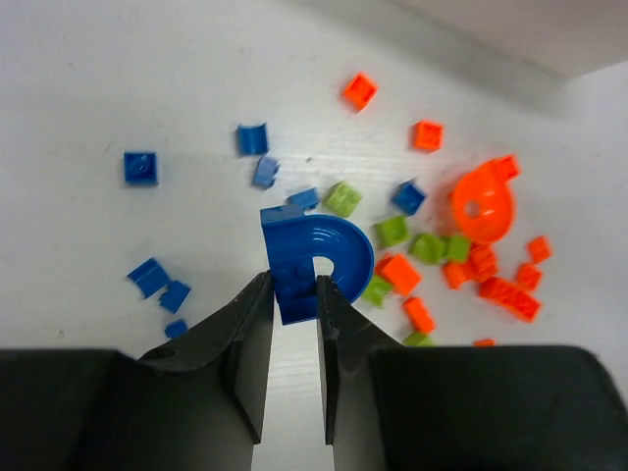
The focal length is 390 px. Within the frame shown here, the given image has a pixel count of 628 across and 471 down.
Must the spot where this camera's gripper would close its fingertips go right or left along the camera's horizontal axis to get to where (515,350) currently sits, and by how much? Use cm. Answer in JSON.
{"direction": "right", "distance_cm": 2.4}

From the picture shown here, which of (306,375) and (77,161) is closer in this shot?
(77,161)

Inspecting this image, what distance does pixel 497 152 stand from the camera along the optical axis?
0.267 meters

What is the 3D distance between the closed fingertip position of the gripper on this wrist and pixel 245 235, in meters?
0.081

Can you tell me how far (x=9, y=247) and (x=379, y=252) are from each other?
0.200m

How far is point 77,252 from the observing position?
7.77 inches

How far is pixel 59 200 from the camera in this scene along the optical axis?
195 mm

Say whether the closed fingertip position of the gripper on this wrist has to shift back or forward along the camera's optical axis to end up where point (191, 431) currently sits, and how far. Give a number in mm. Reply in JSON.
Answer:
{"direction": "back", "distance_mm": 90}

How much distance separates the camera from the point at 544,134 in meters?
0.278

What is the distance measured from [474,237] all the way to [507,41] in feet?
0.442

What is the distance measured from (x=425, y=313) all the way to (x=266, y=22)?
0.202 meters

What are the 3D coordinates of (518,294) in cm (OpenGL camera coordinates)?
(13.6, -3.6, -25.7)

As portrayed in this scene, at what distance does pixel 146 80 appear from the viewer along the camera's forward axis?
20.8 centimetres

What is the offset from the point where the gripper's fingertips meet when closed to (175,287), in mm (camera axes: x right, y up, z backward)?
(-69, -9, -55)

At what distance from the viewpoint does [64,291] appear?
0.641 ft

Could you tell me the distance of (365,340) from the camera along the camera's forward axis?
3.25 inches

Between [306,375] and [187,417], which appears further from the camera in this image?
[306,375]

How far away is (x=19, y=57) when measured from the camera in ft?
0.630

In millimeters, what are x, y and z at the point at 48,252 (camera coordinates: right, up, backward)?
(-137, -6, -194)

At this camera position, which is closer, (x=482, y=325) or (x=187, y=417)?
(x=187, y=417)

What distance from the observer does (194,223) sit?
213 mm

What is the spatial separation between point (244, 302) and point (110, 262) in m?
0.126

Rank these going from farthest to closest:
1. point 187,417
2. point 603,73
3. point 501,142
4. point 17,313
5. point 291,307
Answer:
point 603,73, point 501,142, point 17,313, point 291,307, point 187,417

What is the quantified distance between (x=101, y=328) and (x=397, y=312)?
0.171 m

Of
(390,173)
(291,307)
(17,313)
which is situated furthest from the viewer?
(390,173)

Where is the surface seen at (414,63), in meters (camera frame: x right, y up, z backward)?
(0.065, 0.117, -0.251)

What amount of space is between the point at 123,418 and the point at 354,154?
215mm
